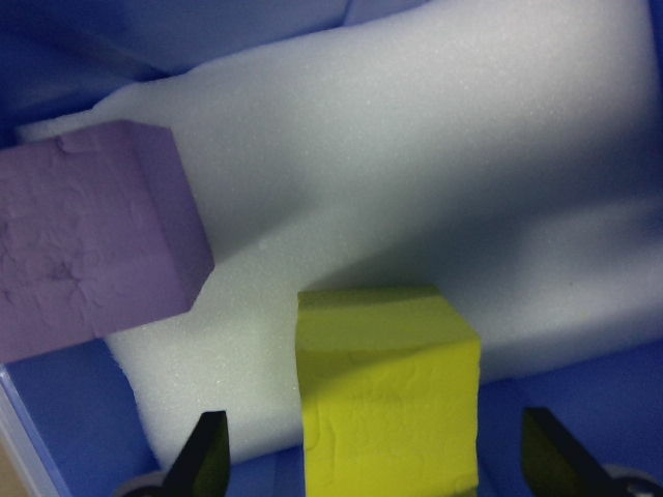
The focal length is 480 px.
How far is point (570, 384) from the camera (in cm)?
20.8
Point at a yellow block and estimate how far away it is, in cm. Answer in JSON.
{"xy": [387, 400], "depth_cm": 14.8}
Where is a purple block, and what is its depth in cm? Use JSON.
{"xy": [88, 244], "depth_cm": 13.5}
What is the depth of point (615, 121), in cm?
19.6
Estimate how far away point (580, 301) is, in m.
0.21
